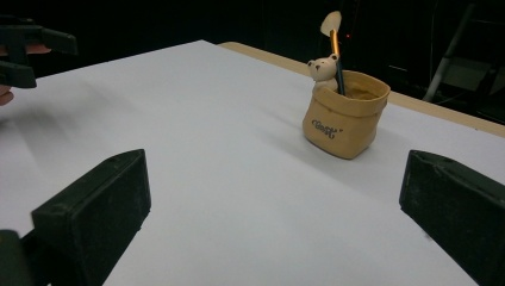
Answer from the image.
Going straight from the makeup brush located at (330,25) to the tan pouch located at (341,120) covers 4.7 inches.
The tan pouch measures 2.9 inches across.
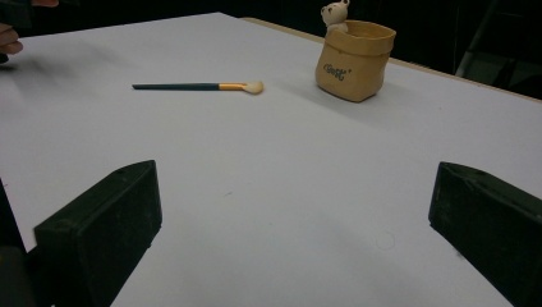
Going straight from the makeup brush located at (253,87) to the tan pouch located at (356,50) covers 5.0 inches.
